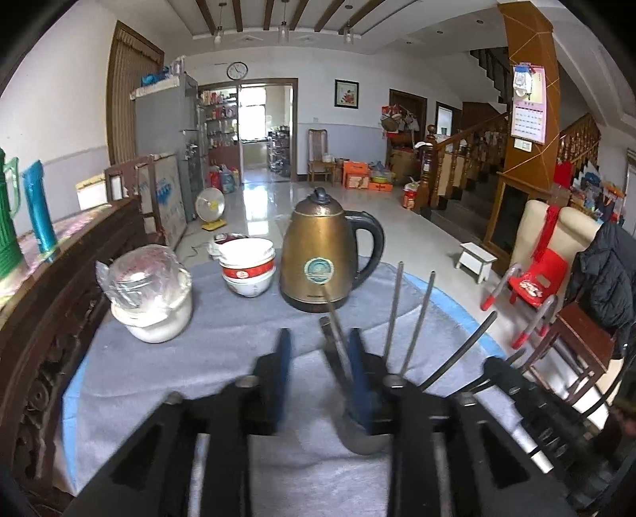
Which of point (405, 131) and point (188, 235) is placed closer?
point (188, 235)

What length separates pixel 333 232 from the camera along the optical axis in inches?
17.29

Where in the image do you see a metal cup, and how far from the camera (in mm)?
[360,444], 232 mm

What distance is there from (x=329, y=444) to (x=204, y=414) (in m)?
0.287

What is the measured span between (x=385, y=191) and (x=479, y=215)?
198.6 centimetres

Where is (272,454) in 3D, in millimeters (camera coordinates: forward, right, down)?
(254, -59, 239)

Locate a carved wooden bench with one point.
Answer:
(52, 302)

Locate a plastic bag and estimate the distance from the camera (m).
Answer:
[149,294], 0.345 m

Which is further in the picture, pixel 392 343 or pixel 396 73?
pixel 396 73

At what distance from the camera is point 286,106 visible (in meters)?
3.800

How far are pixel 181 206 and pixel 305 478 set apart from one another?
2.644 meters

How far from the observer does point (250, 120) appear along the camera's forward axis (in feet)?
12.546

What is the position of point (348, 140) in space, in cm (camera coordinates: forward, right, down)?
(416.8, 60.2, -255.6)

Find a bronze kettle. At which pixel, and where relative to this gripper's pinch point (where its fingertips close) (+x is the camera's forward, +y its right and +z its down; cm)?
(324,259), offset (31.5, 1.3, -6.1)

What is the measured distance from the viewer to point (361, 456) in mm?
252

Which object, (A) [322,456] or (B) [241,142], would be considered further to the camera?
(B) [241,142]

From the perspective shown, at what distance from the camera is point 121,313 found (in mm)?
337

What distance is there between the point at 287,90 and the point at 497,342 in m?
4.845

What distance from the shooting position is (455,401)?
0.062 meters

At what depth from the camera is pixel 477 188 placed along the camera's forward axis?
272.2cm

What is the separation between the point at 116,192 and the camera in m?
1.087
